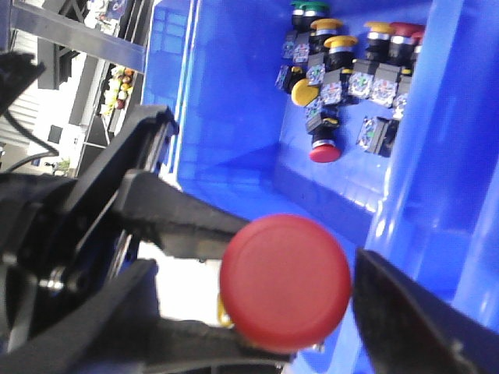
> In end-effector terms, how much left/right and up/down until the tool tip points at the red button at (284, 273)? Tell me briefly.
Shift 0.7cm to the right and 1.3cm up.
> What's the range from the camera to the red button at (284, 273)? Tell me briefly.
Its depth is about 9.9cm.
